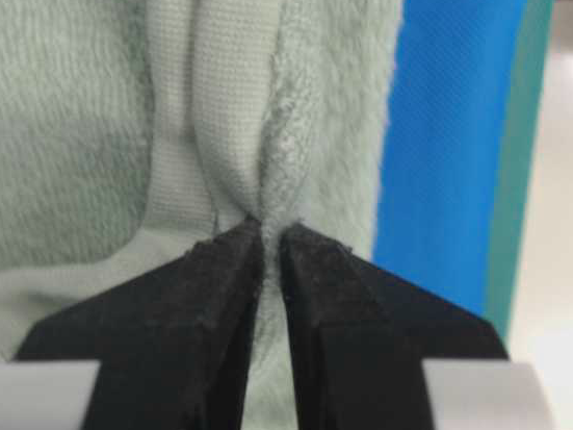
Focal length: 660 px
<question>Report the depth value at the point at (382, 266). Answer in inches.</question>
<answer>About 7.6 in from the camera.</answer>
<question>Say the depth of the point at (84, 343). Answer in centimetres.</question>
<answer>I'd estimate 8.0 cm.</answer>
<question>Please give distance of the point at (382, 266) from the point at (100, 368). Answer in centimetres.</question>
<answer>Just about 12.9 cm.</answer>
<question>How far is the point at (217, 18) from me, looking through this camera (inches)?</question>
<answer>The camera is 5.2 in from the point at (217, 18).</answer>
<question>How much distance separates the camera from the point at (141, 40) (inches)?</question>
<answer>It's roughly 6.1 in from the lens.</answer>
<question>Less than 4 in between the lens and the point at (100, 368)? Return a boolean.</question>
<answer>True</answer>
